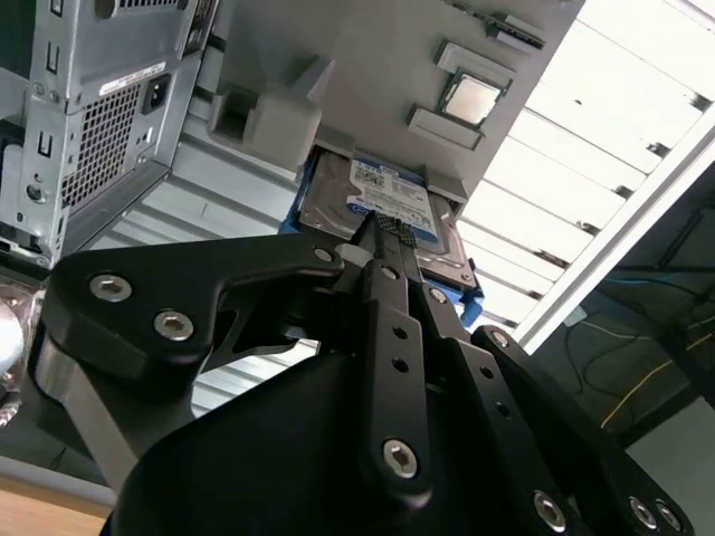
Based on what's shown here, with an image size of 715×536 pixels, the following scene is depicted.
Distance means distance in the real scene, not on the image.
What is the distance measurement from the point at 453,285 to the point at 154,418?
0.619 feet

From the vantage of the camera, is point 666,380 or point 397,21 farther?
point 666,380

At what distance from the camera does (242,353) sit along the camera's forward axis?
0.101 m

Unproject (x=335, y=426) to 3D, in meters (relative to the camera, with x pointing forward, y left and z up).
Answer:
(0.073, 0.003, -0.026)

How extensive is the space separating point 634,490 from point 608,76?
1.083ft

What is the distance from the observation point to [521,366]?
0.108m

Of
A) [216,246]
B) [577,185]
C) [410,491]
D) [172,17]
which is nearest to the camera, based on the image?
[410,491]

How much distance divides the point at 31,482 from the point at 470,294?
1851 millimetres

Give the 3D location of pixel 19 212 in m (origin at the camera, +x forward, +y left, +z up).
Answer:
(0.208, 0.159, 0.025)

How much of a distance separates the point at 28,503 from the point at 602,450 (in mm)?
1897

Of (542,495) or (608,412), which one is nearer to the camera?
(542,495)

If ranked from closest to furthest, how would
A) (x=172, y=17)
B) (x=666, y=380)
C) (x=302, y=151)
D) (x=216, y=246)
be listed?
(x=216, y=246) < (x=302, y=151) < (x=172, y=17) < (x=666, y=380)

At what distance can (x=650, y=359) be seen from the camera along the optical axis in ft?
5.021

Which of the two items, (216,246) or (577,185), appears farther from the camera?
(577,185)

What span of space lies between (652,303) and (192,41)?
5.065 feet

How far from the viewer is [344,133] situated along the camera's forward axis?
34.3cm

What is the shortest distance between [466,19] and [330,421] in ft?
1.008

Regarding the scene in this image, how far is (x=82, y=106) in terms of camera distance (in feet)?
0.619

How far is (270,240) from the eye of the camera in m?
0.108

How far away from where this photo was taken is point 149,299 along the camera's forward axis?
0.075 meters

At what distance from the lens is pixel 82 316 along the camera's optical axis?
6.6 cm

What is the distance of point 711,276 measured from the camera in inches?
51.69

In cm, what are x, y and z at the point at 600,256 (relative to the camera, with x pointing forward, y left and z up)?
(40.4, -22.5, 0.9)
